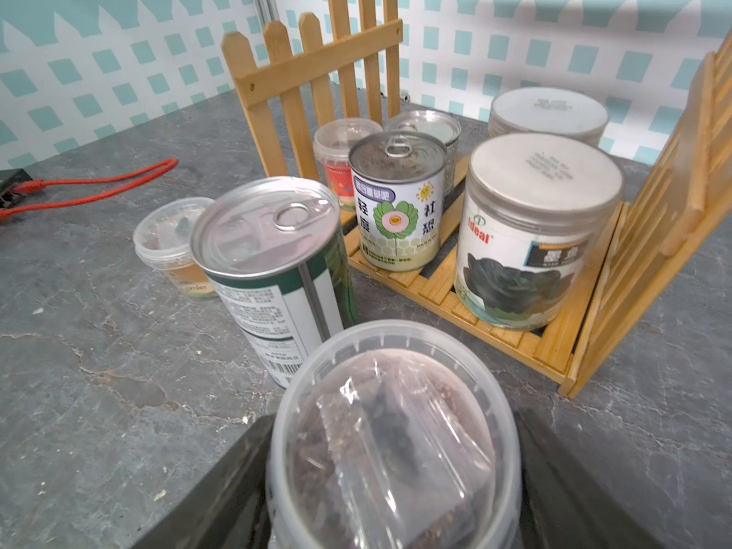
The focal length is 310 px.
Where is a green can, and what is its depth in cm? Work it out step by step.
Location: (266, 240)
Endpoints: (228, 308), (341, 234)
Size in the image = √((341 − 228)² + (308 − 234)²) = 135 px
True size ≈ 6.7 cm
Distance from the camera = focal length × true size ÷ size in the image = 310 × 6.7 ÷ 135 = 15.4 cm
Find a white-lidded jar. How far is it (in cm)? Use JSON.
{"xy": [545, 186], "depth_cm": 17.1}
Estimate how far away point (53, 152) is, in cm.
52.6
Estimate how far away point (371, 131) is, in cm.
30.9
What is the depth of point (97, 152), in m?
0.489
